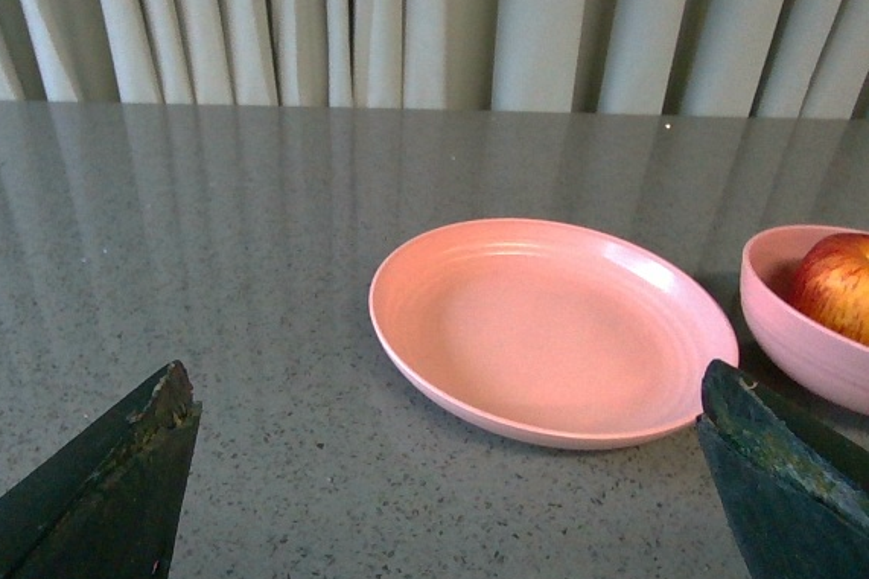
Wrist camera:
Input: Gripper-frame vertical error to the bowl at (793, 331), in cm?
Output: down 11 cm
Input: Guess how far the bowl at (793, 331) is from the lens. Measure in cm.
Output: 29 cm
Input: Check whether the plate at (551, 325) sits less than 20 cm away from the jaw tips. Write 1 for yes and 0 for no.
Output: 0
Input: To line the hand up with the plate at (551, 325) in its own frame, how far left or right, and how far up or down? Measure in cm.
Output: right 9 cm and down 15 cm
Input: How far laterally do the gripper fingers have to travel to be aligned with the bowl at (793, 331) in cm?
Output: right 19 cm
